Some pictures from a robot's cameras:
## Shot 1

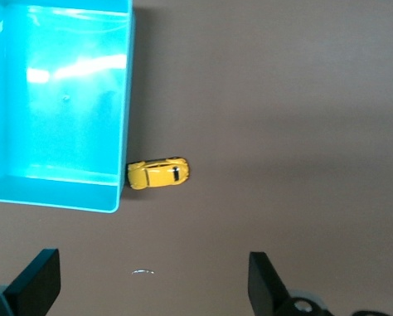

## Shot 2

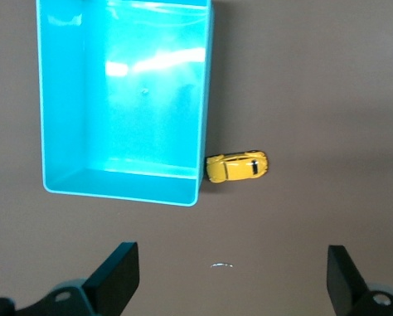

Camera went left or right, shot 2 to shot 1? right
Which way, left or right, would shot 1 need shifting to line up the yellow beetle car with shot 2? right
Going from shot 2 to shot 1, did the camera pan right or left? right
